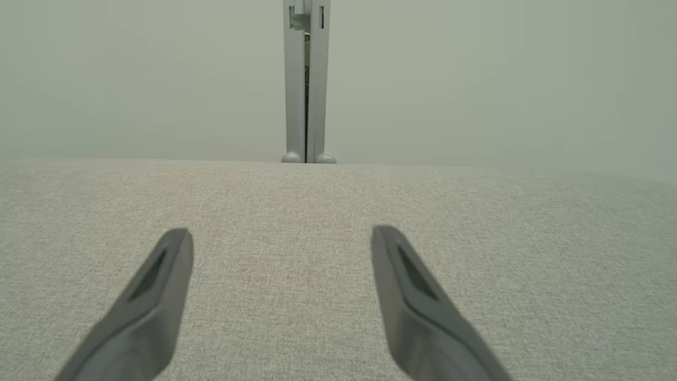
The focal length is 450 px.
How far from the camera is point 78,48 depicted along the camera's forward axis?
2.572 ft

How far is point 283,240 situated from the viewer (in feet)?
1.167

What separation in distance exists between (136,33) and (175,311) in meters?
0.824

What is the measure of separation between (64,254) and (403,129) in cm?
65.3

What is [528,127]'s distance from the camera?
853mm

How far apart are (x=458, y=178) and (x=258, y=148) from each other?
1.561 feet

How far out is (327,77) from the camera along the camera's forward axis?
822 millimetres

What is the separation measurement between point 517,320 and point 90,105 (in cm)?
83.9

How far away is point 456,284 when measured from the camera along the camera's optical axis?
0.326 m

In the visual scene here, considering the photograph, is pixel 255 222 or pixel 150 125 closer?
pixel 255 222

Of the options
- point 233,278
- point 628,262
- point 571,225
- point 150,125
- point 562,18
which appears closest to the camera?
point 233,278

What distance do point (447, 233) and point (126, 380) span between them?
1.120ft

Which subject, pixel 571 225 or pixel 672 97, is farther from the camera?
pixel 672 97

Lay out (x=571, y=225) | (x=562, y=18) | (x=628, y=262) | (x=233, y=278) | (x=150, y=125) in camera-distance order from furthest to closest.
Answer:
(x=150, y=125) > (x=562, y=18) > (x=571, y=225) > (x=628, y=262) > (x=233, y=278)

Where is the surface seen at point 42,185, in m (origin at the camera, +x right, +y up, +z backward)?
(-0.305, 0.006, -0.426)

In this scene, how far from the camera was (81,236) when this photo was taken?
1.125 ft

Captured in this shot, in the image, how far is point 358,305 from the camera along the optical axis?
0.297m

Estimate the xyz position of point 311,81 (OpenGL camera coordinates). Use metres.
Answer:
(-0.048, 0.195, -0.825)

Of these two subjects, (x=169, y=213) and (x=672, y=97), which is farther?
(x=672, y=97)

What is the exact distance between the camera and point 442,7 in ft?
2.523

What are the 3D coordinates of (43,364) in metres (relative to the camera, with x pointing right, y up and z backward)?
(-0.170, -0.102, -0.235)

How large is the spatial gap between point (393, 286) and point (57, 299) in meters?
0.278

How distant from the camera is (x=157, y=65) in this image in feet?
2.629
